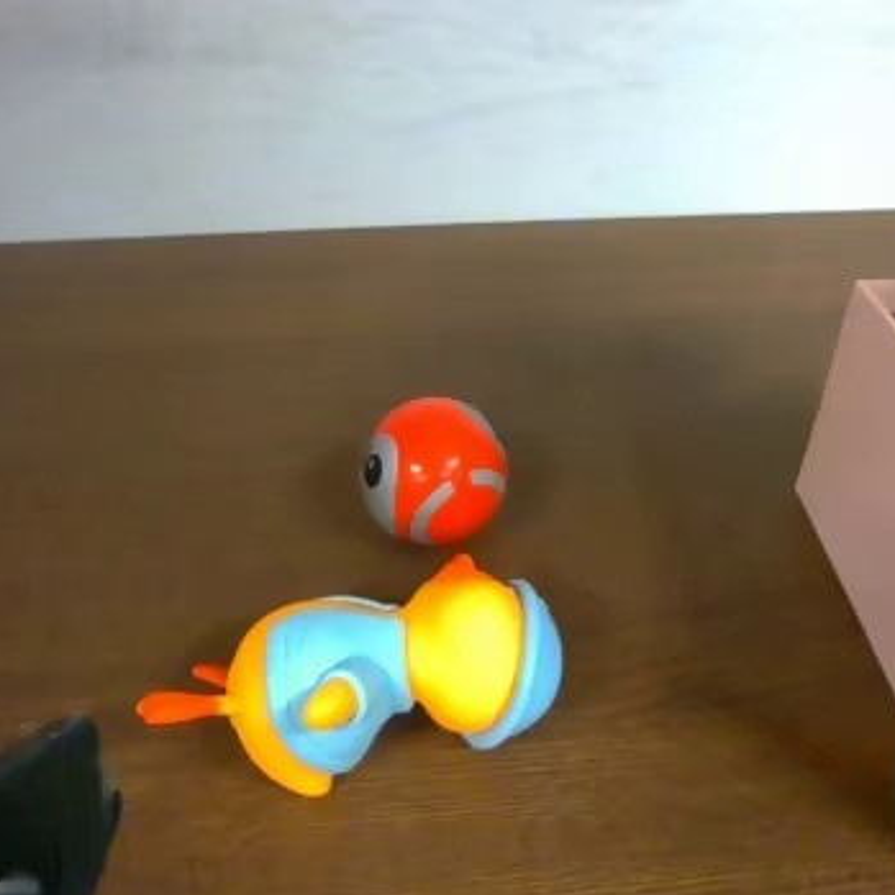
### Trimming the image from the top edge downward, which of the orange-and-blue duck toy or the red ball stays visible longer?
The orange-and-blue duck toy.

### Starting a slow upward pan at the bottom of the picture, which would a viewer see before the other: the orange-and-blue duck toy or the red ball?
The orange-and-blue duck toy.

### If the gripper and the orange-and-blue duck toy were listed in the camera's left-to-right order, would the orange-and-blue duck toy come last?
No.

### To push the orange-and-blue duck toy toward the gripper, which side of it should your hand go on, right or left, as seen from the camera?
Left.

